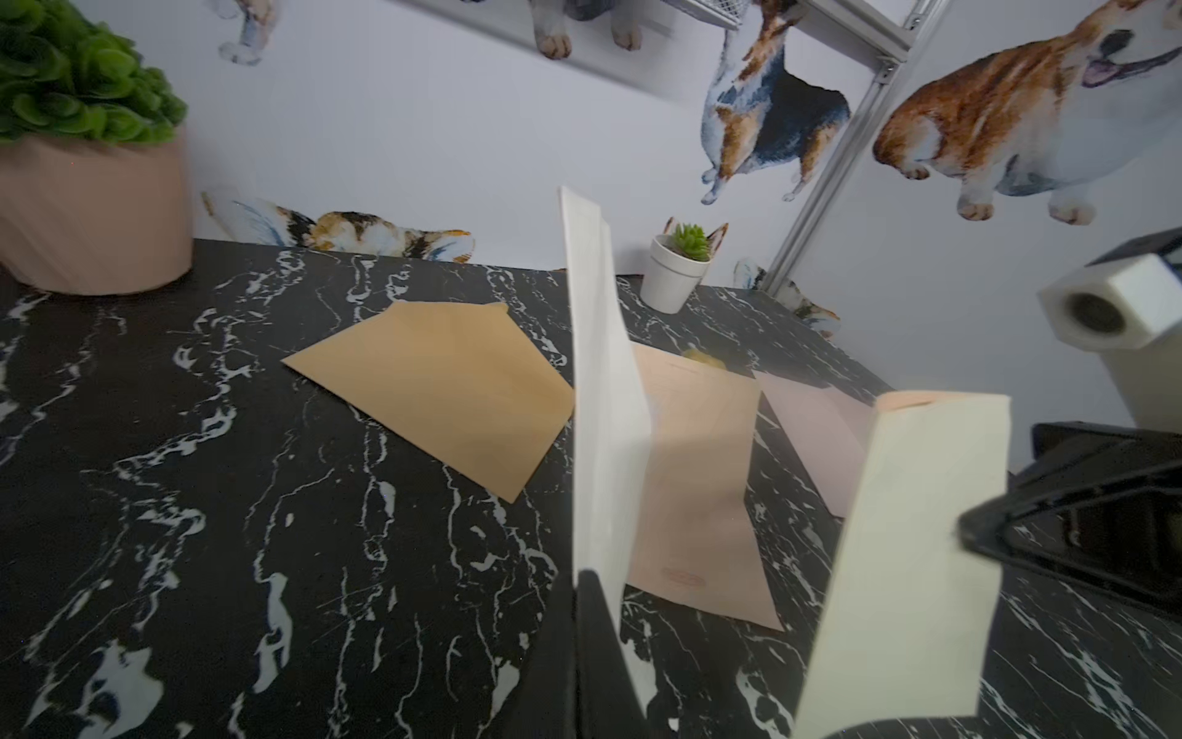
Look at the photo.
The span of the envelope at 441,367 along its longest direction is 21.3 cm.
